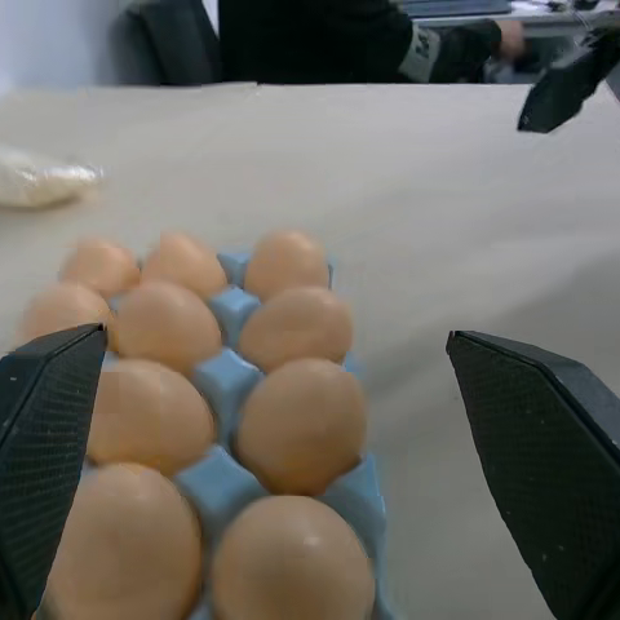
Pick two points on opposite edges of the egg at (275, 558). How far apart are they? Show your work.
Physical size ≈ 3.9 cm
Edge pixels: (213, 558), (367, 558)
Size in pixels = 367 - 213 = 154 px
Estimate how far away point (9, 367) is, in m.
0.074
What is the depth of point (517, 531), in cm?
7.8
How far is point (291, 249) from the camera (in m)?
0.240
